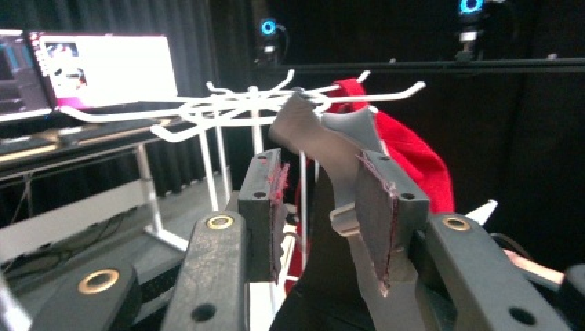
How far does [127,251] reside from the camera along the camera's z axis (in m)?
1.77

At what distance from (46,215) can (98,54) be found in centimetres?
81.8

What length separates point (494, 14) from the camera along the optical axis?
1039 millimetres

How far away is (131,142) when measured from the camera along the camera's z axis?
1154 mm

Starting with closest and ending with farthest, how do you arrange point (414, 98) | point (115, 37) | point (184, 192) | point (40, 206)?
point (414, 98) < point (115, 37) < point (40, 206) < point (184, 192)

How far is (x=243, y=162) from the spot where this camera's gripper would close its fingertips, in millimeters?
1615

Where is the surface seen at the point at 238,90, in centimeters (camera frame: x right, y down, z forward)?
(-29.1, -40.3, 159.5)

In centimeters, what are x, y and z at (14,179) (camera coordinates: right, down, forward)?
(-141.0, 7.0, 150.7)

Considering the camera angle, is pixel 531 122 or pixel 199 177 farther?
pixel 199 177

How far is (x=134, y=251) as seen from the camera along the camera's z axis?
1.76 metres

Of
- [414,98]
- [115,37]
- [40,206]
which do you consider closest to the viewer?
[414,98]

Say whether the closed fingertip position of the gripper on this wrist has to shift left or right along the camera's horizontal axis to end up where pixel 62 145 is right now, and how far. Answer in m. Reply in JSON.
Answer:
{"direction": "left", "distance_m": 0.909}

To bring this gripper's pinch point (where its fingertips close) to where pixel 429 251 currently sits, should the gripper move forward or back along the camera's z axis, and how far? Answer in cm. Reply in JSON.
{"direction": "back", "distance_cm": 4.4}

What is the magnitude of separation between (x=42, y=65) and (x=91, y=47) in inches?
8.86

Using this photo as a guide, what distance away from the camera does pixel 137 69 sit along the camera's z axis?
1603 mm

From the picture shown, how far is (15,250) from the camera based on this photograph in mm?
1344

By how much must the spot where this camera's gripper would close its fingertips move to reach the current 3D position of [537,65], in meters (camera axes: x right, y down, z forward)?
(0.775, -0.330, 0.839)

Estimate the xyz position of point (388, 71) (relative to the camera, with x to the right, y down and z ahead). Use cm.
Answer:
(38.8, -38.6, 121.2)

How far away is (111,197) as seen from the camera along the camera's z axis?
1658mm

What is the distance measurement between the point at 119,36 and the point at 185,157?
3.903 feet

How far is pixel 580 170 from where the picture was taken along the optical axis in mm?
1039

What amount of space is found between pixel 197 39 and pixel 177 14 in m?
0.23

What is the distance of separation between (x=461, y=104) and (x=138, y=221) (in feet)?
6.85

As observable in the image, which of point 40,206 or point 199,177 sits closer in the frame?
point 40,206

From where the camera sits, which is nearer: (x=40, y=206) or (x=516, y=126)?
(x=516, y=126)

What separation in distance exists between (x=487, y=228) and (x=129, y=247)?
6.263 ft

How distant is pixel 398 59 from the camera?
1249 mm
